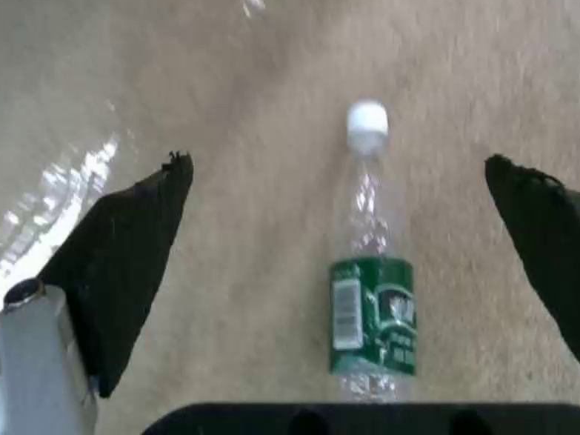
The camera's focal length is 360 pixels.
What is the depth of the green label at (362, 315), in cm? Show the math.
Actual span ≈ 5.3 cm
Opposite edges: (331, 315), (416, 315)
Span in pixels = 416 - 331 = 85 px
Distance from the camera = focal length × actual span / span in pixels = 360 × 5.3 / 85 = 22.4 cm
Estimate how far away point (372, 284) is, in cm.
22.0
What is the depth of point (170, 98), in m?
0.298
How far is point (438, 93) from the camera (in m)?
0.310
